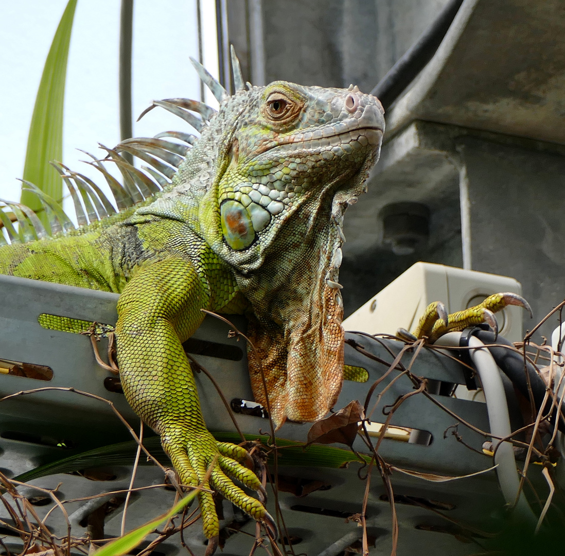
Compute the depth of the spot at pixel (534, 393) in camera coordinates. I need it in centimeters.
71.8

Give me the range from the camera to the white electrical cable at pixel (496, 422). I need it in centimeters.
69.6

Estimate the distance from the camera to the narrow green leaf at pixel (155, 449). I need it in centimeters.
67.1

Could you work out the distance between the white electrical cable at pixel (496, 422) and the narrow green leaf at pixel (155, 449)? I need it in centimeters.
22.2

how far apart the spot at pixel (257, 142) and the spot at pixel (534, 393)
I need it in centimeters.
27.0

